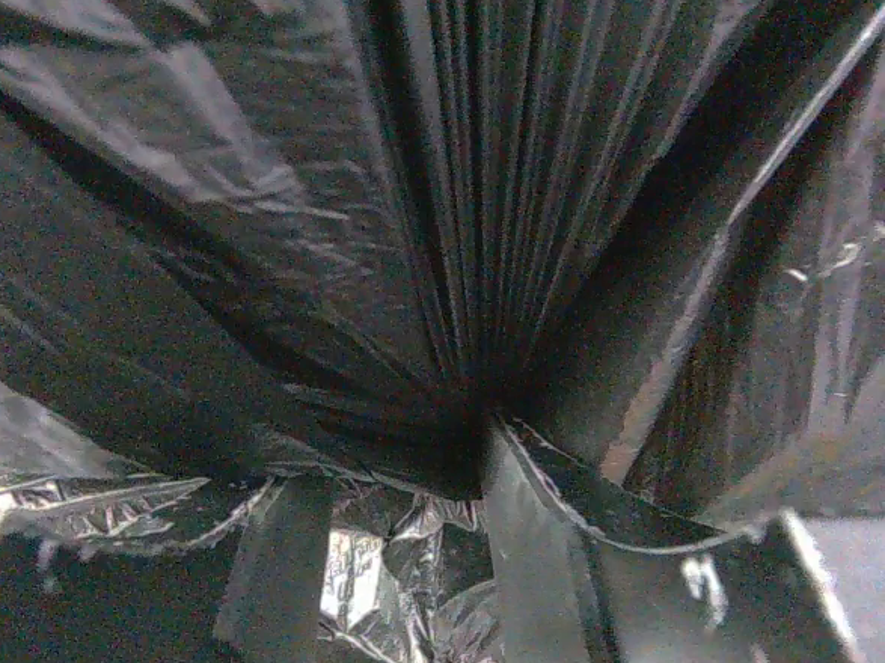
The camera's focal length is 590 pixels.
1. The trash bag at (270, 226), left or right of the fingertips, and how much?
For the trash bag at (270, 226): 1.9 centimeters left.
